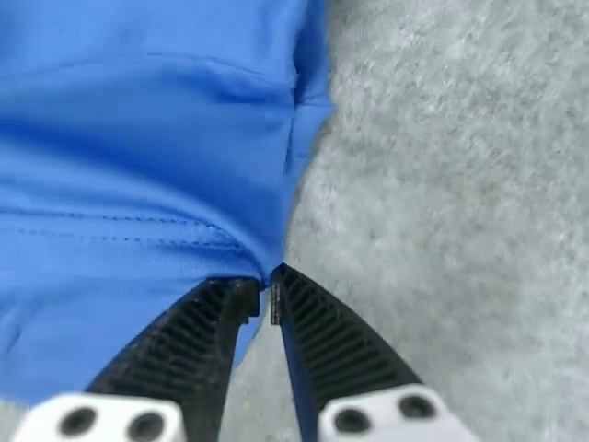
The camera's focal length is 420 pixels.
### Which one is closer up, the spot at pixel (185, 385) or the blue shirt at pixel (138, 156)?
The spot at pixel (185, 385).

### Who is nearer to the camera, the spot at pixel (314, 327) or the spot at pixel (293, 99)?
The spot at pixel (314, 327).

### Which is further into the scene, the spot at pixel (327, 284) or the spot at pixel (418, 414)?
The spot at pixel (327, 284).

### Can you estimate how far the blue shirt at pixel (138, 156) is from the spot at pixel (185, 385)?
8.5 cm.

### Based on this photo, what's the distance between the spot at pixel (327, 284) and the spot at pixel (303, 196)?
4.2 cm.

